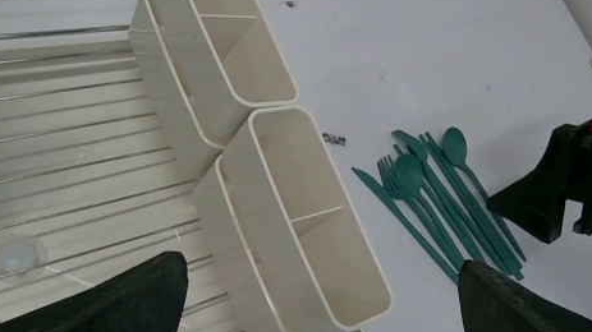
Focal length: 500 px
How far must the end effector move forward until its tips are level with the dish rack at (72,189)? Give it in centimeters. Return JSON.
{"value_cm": 16.5}

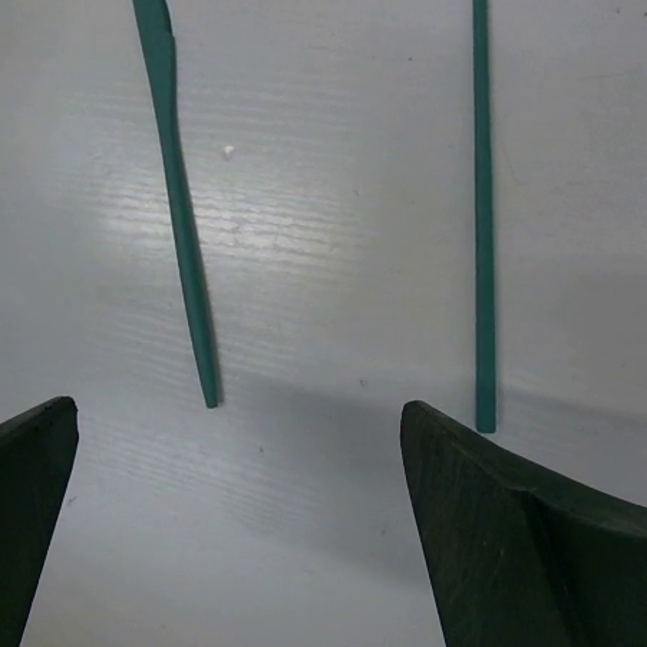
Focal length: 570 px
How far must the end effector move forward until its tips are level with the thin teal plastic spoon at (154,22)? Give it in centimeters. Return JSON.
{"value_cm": 16.6}

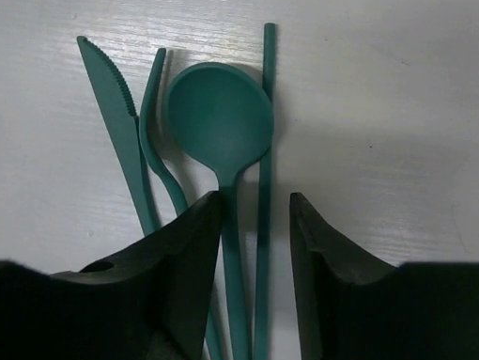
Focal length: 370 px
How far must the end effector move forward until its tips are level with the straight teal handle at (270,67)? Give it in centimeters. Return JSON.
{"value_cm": 3.4}

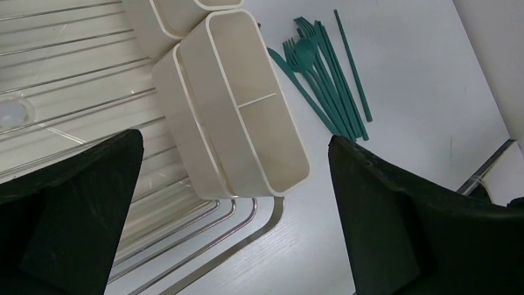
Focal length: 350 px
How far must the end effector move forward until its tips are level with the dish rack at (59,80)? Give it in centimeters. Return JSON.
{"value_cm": 12.0}

